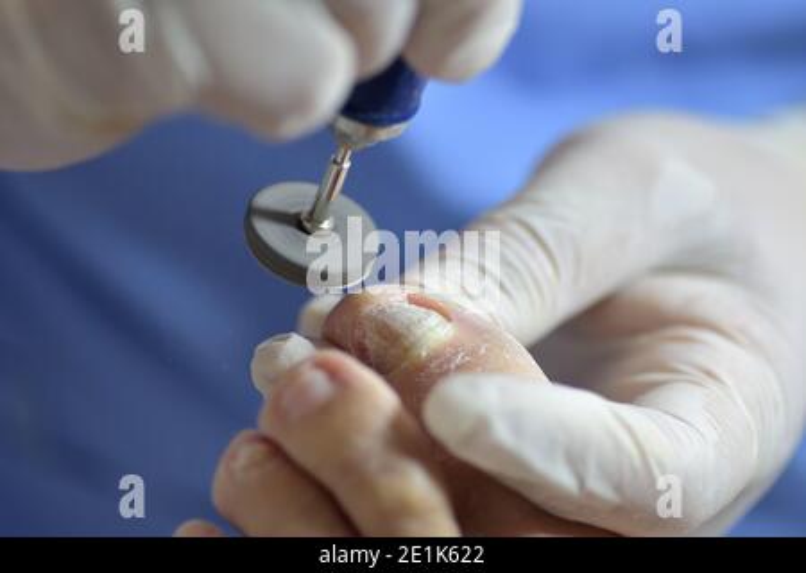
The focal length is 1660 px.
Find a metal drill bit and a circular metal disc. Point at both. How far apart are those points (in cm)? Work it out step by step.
Metal drill bit: at (328, 190), depth ~ 28.8 cm
Circular metal disc: at (303, 246), depth ~ 28.6 cm
Offset in the image plane ~ 1.1 cm
Depth offset = 28.8 - 28.6 = 0.2 cm
Straight-line distance = sqrt(offset in the image plane**2 + depth offset**2) = sqrt(1.1**2 + 0.2**2) = 1.1 cm
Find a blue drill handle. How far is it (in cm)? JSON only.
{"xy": [387, 97], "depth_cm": 26.5}
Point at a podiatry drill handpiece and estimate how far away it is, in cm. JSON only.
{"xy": [326, 199], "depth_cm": 28.9}
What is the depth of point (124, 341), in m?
0.386
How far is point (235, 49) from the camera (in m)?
0.241
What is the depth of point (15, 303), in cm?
38.5
